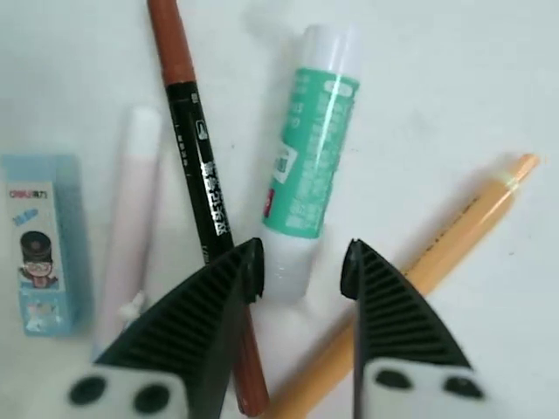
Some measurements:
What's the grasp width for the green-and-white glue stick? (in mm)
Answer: 20 mm
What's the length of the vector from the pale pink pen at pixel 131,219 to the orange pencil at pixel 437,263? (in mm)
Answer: 106 mm
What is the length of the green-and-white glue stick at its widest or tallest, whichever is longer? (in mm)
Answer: 92 mm
